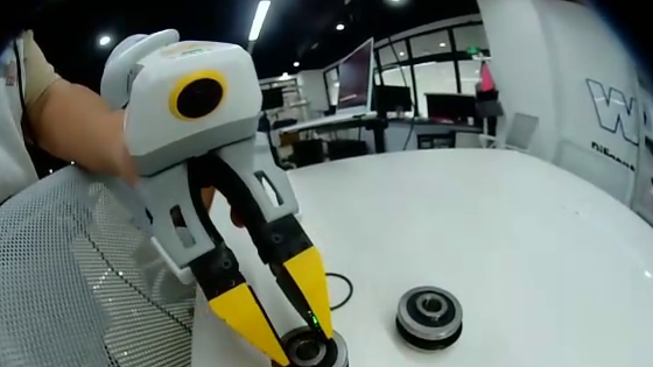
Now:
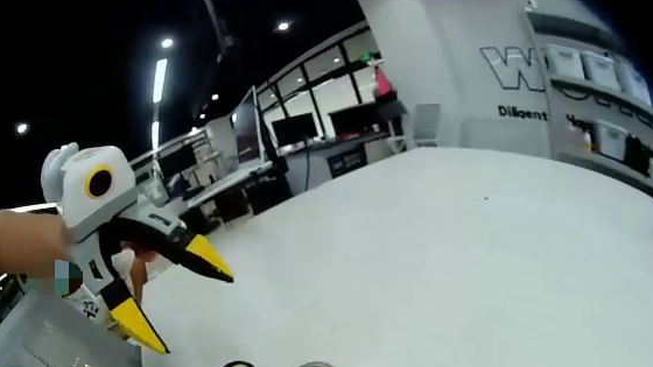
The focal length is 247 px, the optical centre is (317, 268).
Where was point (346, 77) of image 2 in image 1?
[450, 64]
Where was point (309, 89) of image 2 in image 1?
[411, 65]
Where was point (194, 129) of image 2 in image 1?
[285, 75]
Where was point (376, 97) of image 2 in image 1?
[476, 91]
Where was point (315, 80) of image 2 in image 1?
[418, 58]
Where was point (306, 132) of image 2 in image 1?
[401, 104]
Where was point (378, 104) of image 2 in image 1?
[477, 98]
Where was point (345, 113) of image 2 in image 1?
[442, 98]
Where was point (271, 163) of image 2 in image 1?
[375, 114]
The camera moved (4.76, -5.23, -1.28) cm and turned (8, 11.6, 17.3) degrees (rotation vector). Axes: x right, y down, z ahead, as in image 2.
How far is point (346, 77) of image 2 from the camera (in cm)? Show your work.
Match in image 1: (450, 64)
Lens distortion: too large to triangulate
Estimated depth ≈ 278.6 cm
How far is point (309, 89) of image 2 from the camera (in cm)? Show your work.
Match in image 1: (411, 65)
Lens distortion: too large to triangulate
Estimated depth ≈ 330.2 cm
